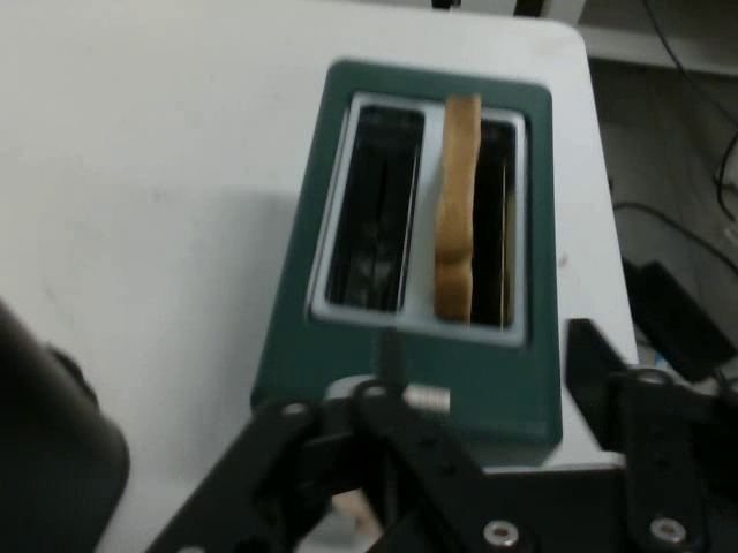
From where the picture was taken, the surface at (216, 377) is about 17 inches away.
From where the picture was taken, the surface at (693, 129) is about 57 inches away.
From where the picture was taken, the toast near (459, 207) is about 11 inches away.
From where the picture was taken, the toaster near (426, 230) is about 13 inches away.
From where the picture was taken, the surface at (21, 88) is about 22 inches away.
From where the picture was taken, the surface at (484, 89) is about 15 inches away.
